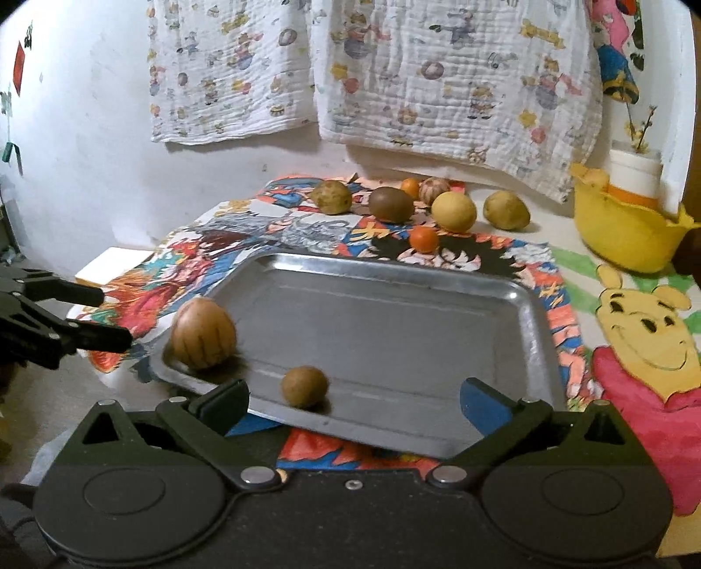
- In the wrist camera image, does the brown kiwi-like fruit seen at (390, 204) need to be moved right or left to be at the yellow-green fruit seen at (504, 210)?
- right
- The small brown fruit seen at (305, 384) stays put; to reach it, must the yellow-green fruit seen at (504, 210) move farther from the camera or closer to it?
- closer
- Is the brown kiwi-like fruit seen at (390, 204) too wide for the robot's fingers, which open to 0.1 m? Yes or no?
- no
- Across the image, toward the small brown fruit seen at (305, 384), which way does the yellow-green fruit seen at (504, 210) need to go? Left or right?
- left
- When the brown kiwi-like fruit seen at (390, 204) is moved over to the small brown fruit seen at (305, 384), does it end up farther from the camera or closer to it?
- closer
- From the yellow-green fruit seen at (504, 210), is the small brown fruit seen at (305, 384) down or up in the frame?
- down
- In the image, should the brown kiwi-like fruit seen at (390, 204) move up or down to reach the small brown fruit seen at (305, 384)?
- down
